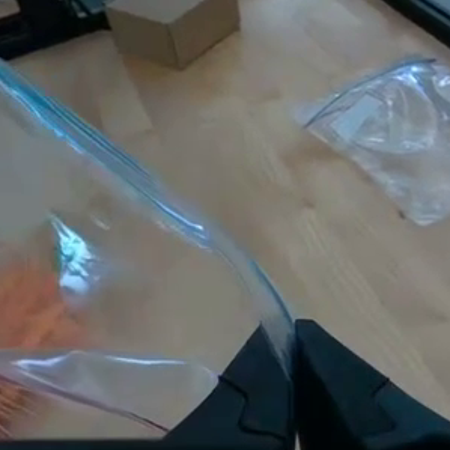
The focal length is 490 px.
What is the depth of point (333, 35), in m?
0.522
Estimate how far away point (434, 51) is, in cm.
47.9
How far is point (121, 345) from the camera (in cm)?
31.9
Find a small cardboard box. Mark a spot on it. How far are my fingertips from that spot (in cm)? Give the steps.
Where the fingertips would meet: pixel (287, 341), depth ≈ 10.9 cm
Small cardboard box: pixel (169, 20), depth ≈ 48.4 cm
Forward = object depth - fingertip depth = 48.4 - 10.9 = 37.5 cm
Right of the fingertips ≈ -8.0 cm
Down from the fingertips ≈ -25.4 cm
Total distance = sqrt(forward^2 + right^2 + down^2) = sqrt(37.5^2 + (-8.0)^2 + (-25.4)^2) = 46.0 cm
